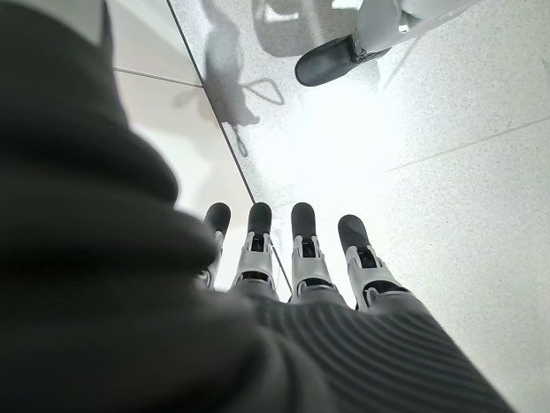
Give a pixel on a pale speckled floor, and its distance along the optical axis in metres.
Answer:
(454,187), 0.546 metres

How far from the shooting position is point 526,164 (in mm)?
526

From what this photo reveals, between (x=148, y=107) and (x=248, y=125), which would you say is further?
(x=248, y=125)

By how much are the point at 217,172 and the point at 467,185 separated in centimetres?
48.8

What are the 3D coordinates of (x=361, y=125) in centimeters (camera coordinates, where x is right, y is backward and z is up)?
(16.4, -51.7, 15.6)

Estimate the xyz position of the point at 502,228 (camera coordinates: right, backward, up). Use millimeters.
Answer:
(464, -567, -45)

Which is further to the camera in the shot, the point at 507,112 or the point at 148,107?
the point at 507,112

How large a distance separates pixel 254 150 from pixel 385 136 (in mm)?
254

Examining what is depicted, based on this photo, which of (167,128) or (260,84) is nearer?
(167,128)

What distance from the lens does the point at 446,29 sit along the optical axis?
0.462 m

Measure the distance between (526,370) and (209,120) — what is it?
94.1cm

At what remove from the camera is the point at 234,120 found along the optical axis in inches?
20.32

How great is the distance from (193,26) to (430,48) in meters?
0.420

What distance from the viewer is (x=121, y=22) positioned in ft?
0.883

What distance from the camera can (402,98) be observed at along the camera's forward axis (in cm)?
49.9

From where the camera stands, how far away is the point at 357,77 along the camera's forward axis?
1.612 ft

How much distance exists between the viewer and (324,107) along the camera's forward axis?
1.670 feet

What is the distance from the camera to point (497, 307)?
0.618 meters
